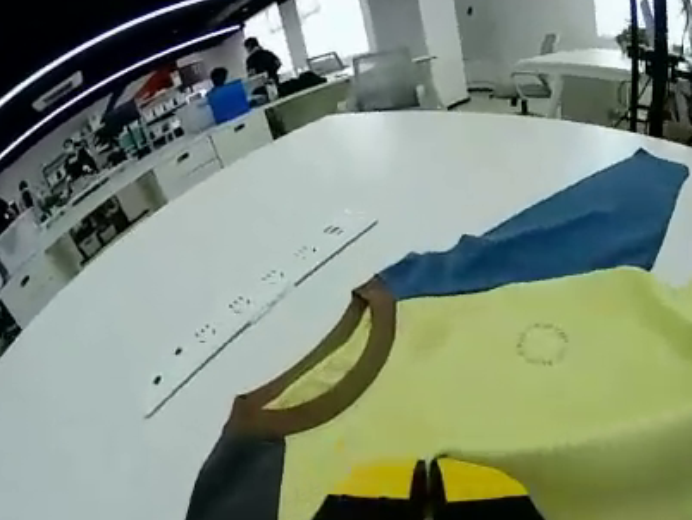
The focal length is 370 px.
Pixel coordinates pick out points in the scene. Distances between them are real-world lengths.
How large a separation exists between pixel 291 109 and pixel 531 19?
339.9 cm

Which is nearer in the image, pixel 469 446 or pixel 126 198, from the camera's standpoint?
pixel 469 446

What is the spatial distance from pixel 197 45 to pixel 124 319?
7068mm

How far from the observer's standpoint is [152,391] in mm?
271

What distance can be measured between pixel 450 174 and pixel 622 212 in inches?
8.51

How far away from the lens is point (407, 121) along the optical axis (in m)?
0.724

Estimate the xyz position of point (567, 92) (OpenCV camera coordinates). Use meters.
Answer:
(1.395, -1.198, 1.927)

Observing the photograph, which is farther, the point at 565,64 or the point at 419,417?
the point at 565,64

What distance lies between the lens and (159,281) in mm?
444

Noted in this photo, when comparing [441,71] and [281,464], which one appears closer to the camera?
[281,464]

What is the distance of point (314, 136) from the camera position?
0.819 m

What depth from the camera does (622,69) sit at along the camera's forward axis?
1.230 m

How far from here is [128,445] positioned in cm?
22.9

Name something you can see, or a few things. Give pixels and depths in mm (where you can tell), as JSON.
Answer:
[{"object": "white round table", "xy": [64, 453]}, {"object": "long white strip", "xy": [255, 312], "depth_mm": 312}, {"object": "brown collar", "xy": [317, 398], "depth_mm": 209}, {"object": "grey sleeve", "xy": [224, 513], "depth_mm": 161}, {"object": "blue sleeve", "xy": [562, 238], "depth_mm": 267}, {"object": "yellow shirt", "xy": [579, 402], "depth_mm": 151}]

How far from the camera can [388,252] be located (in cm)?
32.9

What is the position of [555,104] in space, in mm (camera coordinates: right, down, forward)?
(1299, -1085, 1951)

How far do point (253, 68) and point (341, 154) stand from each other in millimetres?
4179

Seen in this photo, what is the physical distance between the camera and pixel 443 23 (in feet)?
11.489
